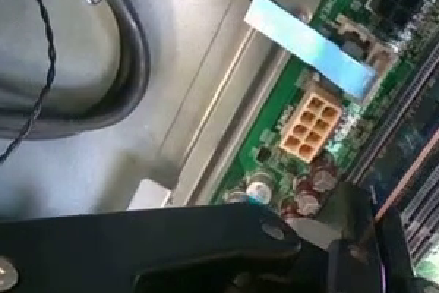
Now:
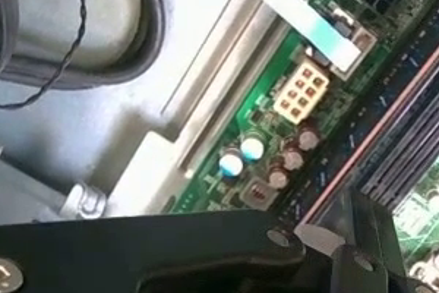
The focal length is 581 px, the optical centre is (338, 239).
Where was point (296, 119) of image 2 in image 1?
[307, 157]
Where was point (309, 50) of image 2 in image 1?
[316, 76]
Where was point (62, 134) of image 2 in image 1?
[49, 185]
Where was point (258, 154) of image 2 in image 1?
[266, 198]
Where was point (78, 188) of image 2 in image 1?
hidden
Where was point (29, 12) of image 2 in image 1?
out of view
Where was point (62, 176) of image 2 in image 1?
hidden
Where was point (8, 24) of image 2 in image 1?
out of view
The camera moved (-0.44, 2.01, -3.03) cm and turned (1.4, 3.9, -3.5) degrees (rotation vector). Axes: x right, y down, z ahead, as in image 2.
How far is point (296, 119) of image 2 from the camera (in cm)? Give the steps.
Same point in image 1: (307, 157)
Lens distortion: small
Without the rotation = (307, 157) rotated by (-1.4, -3.9, 3.5) degrees = (272, 168)
Parallax in y = 168 - 119 = 49 px
Pixels from centre = 168 - 239 = -71 px
Depth = (focal length · move down - pixels from centre · move ahead) / parallax = (581 · 2.01 - (-71) · (-3.03)) / 49 = (1167.81 - 215.13) / 49 = 952.68 / 49 = 19.4 cm
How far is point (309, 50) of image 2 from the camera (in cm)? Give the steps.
Same point in image 1: (316, 76)
Lens distortion: small
Without the rotation = (316, 76) rotated by (-1.4, -3.9, 3.5) degrees = (286, 88)
Parallax in y = 88 - 50 = 38 px
Pixels from centre = 88 - 239 = -151 px
Depth = (focal length · move down - pixels from centre · move ahead) / parallax = (581 · 2.01 - (-151) · (-3.03)) / 38 = (1167.81 - 457.53) / 38 = 710.28 / 38 = 18.7 cm
